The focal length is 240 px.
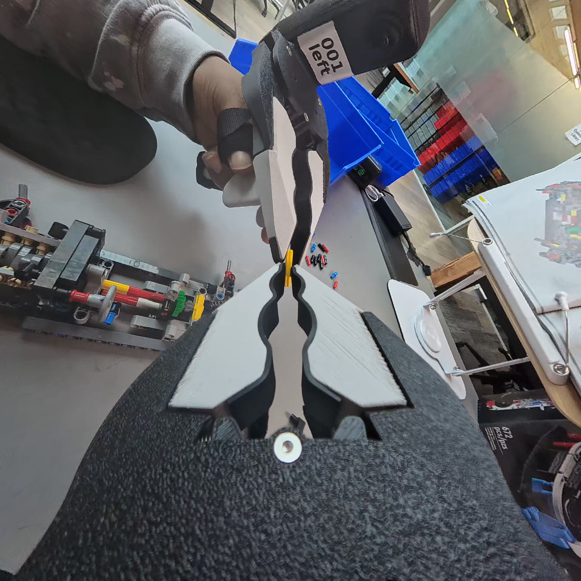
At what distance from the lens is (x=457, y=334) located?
7.756 feet

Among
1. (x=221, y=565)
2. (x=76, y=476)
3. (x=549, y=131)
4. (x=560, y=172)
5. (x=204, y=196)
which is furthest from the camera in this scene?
(x=549, y=131)

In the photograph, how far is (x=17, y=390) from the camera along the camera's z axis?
0.481 feet

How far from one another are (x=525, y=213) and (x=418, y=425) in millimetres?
478

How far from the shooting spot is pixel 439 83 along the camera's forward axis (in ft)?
14.014

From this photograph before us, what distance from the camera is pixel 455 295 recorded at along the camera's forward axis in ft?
9.355

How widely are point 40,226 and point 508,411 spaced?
68.2cm

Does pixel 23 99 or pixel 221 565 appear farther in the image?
pixel 23 99

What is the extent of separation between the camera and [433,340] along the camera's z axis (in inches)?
18.33

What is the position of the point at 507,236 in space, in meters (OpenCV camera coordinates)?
(0.331, -0.083, 0.373)

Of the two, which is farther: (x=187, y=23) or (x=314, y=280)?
(x=187, y=23)

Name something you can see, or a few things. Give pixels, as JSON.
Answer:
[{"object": "lego chassis", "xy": [103, 292]}]

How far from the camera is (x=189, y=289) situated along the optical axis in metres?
0.217

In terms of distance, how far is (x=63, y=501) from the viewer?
0.139m

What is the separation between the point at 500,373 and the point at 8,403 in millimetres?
2613

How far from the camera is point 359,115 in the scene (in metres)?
0.518

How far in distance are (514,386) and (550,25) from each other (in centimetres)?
471.5

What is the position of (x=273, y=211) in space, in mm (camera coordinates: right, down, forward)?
(-10, -47, 146)
